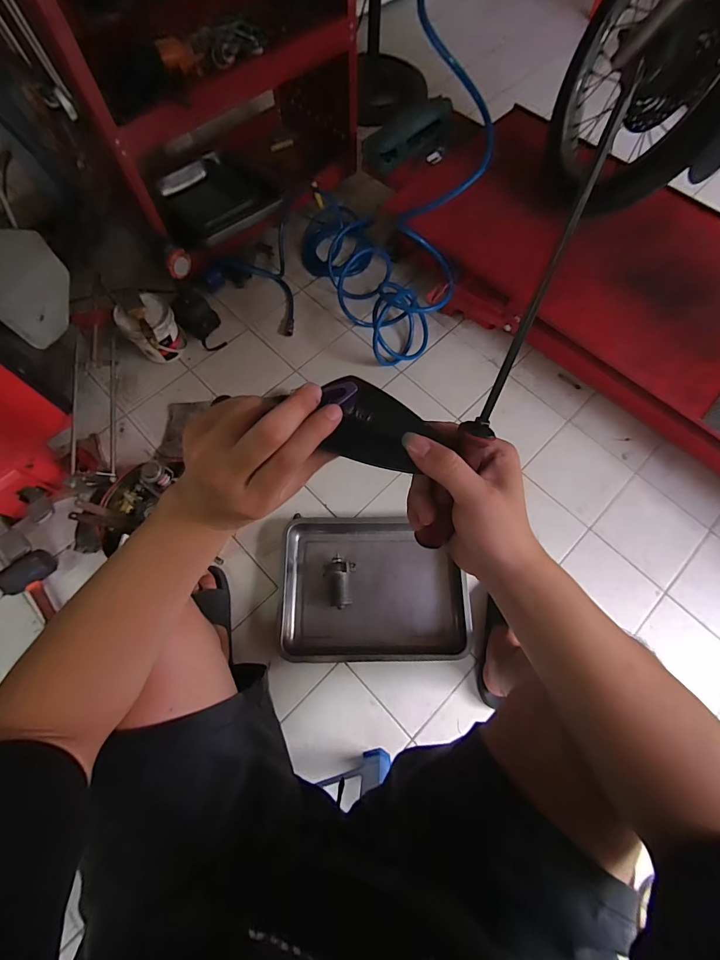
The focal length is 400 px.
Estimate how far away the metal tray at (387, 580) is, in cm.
84.8
